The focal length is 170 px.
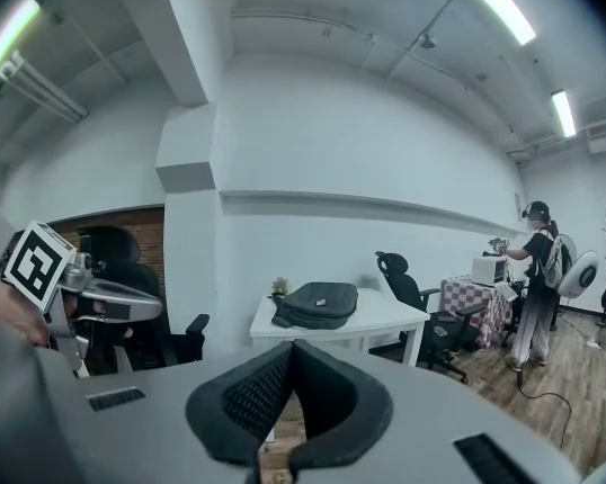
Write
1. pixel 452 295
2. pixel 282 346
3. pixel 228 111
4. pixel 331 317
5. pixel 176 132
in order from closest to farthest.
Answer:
pixel 282 346 < pixel 331 317 < pixel 176 132 < pixel 228 111 < pixel 452 295

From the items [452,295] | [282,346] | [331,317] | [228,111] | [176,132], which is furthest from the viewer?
[452,295]

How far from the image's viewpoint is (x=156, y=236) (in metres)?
1.147

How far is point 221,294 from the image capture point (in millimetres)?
1140

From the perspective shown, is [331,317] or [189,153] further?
[189,153]

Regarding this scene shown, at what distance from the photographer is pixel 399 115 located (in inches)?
57.41

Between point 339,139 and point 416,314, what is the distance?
4.479 feet

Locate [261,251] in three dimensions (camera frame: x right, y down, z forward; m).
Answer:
(-0.322, 0.073, 1.304)

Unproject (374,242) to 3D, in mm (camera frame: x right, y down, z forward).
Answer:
(648, -1, 1485)

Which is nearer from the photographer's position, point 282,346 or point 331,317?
point 282,346

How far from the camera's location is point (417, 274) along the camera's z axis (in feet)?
5.151

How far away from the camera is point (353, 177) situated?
4.282ft

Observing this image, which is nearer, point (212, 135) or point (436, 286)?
point (212, 135)

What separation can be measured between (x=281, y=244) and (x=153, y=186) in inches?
44.97

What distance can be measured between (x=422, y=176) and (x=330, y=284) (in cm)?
145.4

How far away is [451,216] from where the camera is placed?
5.583ft

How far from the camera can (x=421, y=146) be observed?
1485mm

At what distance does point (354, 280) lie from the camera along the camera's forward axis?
1.433m

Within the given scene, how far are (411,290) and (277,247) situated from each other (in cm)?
99.4

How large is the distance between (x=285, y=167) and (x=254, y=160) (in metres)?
0.237

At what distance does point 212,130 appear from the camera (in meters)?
0.957

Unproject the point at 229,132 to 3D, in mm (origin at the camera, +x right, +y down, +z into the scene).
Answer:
(-559, -862, 1145)

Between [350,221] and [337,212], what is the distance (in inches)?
5.65
